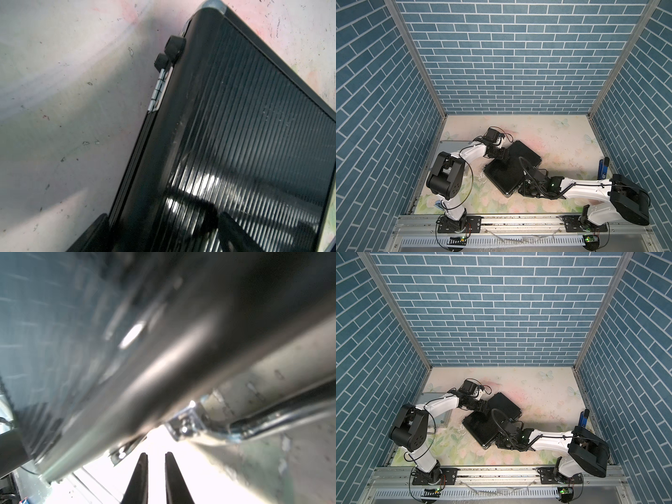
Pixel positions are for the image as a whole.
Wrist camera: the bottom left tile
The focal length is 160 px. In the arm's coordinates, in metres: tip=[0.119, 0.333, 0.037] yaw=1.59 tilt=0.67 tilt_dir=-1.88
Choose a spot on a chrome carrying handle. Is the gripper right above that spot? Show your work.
Chrome carrying handle: at (291, 419)
Going straight down, the gripper lands at: (171, 433)
Gap right in the image ≈ 0.060 m
Gap up in the image ≈ 0.034 m
Image right, in the arm's axes = (cos(yaw), sin(yaw)) = (cos(1.59), sin(1.59)) = (-0.019, 1.000)
Image up, in the arm's axes = (-sin(yaw), cos(yaw)) = (-1.000, -0.019)
Move = gap right * image right + gap up * image up = 0.060 * (-0.019, 1.000) + 0.034 * (-1.000, -0.019) = (-0.035, 0.059) m
Goal = tip + move = (0.119, 0.333) + (-0.035, 0.059) = (0.084, 0.392) m
Length of the move = sqrt((-0.035)^2 + 0.059^2) = 0.069 m
Lined up (within 0.02 m)? 0.069 >= 0.02, so no
